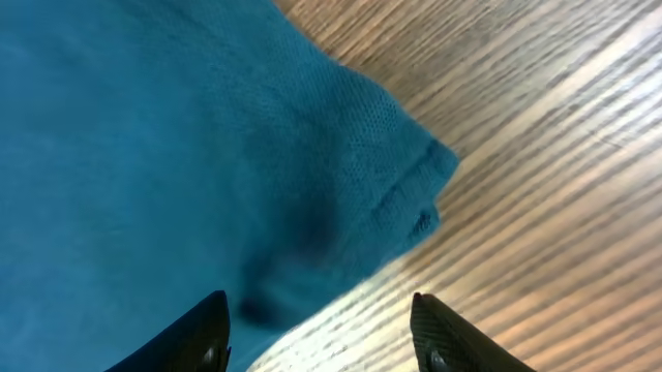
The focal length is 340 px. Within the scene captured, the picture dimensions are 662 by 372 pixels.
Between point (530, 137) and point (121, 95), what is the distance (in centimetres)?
11.0

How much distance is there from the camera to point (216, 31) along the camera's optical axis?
8.3 cm

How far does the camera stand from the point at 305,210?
9.7 cm

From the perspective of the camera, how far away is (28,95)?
3.63 inches

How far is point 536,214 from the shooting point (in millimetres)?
95

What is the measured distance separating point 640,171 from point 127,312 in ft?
0.543

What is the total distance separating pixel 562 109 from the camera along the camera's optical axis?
85mm

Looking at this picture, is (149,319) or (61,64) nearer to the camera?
(61,64)

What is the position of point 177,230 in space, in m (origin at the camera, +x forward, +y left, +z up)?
(0.104, 0.047, -0.014)

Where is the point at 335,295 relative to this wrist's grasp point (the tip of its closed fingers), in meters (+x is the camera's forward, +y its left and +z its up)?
(0.013, -0.003, -0.001)

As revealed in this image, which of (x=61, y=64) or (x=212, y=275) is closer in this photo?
(x=61, y=64)

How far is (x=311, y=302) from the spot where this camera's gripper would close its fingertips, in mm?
16

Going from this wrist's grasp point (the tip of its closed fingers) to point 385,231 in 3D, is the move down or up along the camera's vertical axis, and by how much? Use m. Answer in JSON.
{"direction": "up", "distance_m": 0.021}

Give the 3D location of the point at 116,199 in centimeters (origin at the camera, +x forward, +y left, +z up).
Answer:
(10.2, 6.5, -0.5)

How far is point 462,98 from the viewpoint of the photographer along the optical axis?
85mm

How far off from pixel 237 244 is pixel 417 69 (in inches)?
2.83

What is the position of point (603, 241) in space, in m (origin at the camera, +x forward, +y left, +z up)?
(0.097, -0.080, -0.017)

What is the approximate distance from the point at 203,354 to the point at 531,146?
96 millimetres

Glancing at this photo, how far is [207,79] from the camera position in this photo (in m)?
0.087

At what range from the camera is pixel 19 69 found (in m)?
0.090

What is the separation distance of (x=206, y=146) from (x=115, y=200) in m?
0.036

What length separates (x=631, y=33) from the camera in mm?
78

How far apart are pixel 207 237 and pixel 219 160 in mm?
26

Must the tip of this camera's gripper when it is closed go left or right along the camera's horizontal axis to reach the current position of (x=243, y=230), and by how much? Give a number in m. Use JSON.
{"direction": "left", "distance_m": 0.025}

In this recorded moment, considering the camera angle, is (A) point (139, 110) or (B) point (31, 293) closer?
(A) point (139, 110)
